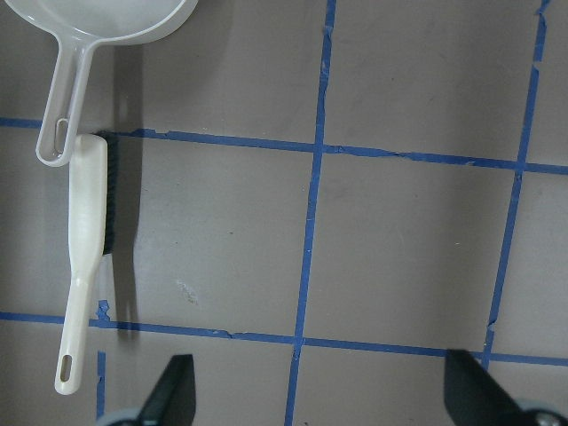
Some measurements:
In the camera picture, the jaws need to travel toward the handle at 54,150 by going up.
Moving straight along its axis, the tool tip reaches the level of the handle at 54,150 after twenty-five centimetres.
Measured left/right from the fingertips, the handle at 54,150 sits twenty-four centimetres to the left.
